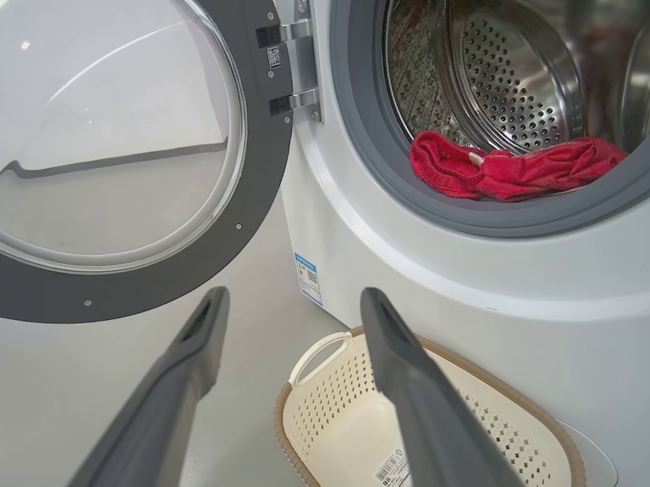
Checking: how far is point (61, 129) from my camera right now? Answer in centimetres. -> 29.2
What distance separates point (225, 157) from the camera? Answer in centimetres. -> 39.9
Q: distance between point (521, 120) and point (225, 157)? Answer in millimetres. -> 512
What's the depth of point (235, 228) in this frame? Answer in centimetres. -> 43.8
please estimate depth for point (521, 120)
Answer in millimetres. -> 602
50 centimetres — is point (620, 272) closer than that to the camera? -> yep
